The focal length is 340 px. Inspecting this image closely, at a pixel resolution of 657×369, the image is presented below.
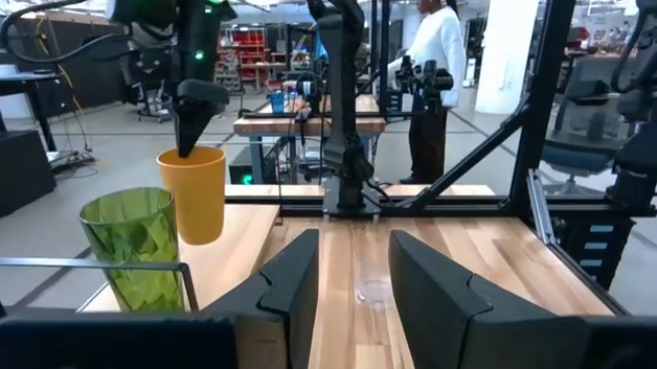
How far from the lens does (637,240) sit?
7.357ft

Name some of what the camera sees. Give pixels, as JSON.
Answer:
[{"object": "table", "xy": [452, 258]}]

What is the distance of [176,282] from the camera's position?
1.274 ft

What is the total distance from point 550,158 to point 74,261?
9.308ft

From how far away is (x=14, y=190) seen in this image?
107.90 inches

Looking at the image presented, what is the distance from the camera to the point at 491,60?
16.196ft

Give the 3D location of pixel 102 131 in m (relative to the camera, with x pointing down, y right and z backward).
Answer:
(-0.801, -3.408, -5.057)

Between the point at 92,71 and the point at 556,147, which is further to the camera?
the point at 92,71

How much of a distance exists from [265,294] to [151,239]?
0.324 meters

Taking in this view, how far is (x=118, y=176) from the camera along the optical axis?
11.127ft

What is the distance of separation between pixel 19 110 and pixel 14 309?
298.3cm

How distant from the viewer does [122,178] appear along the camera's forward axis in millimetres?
3359

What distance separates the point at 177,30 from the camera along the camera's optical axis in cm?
41.4

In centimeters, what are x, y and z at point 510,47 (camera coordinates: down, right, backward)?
(-194.8, 257.8, -479.3)

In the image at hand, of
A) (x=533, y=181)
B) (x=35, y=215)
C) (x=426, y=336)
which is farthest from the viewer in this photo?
(x=35, y=215)

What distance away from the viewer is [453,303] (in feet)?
0.207

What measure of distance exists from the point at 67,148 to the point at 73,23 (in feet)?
5.451

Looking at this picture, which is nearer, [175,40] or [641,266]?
[175,40]
